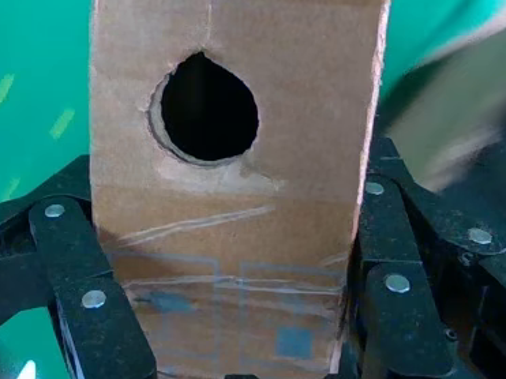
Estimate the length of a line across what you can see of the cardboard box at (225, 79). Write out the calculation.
True span ≈ 4.8 cm
Endpoints: (92, 79), (378, 79)
Apparent span = 378 - 92 = 286 px
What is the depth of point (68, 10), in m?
0.501
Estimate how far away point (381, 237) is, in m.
0.105
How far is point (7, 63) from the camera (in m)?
0.509
